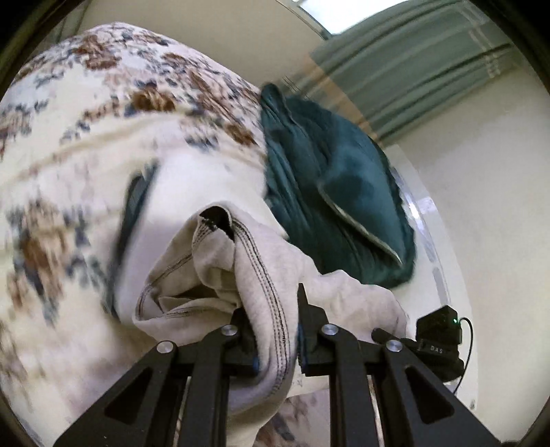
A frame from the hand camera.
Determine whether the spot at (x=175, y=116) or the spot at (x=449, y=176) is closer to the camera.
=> spot at (x=175, y=116)
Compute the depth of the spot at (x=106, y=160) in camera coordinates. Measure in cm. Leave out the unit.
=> 26.4
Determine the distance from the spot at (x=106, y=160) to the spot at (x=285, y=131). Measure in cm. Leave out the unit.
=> 54.5
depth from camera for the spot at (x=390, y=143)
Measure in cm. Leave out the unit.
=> 130.3
